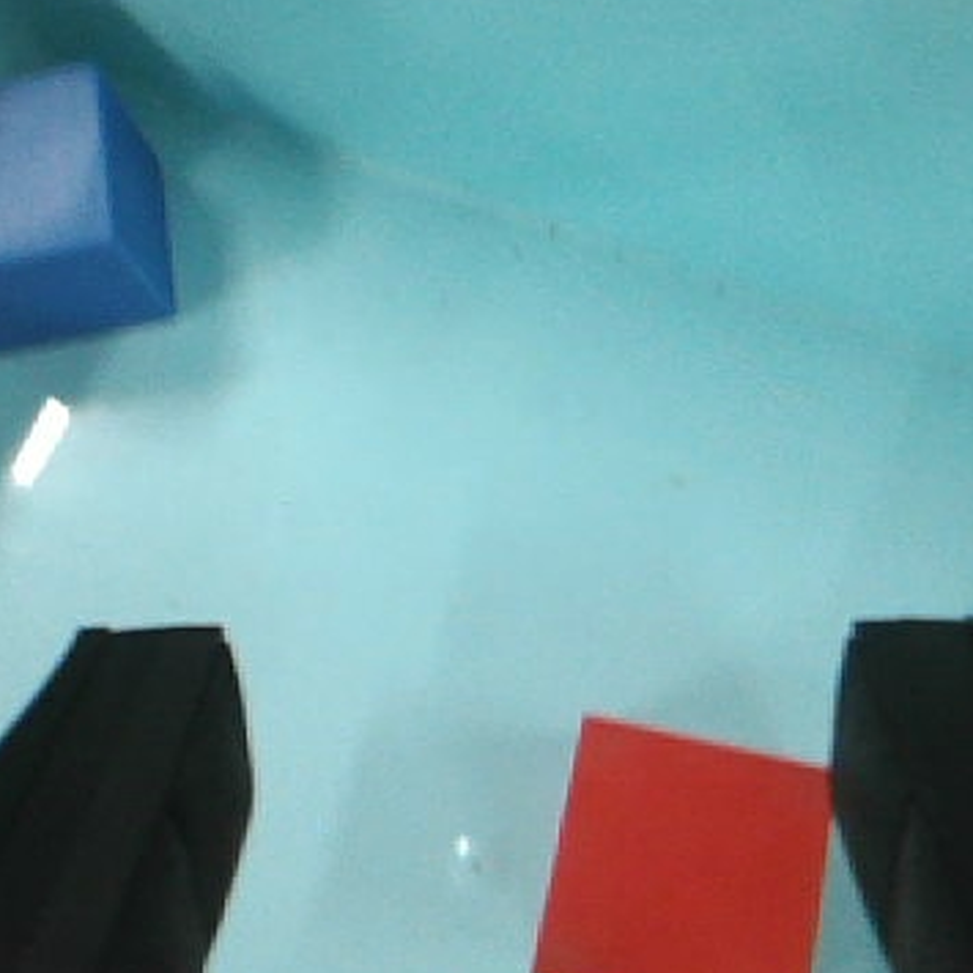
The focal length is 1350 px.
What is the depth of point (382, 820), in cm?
22.4
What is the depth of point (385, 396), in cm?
25.0
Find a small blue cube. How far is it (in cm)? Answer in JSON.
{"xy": [31, 176], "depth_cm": 23.0}
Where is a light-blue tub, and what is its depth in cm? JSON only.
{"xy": [719, 256], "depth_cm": 24.5}
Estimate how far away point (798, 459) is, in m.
0.24
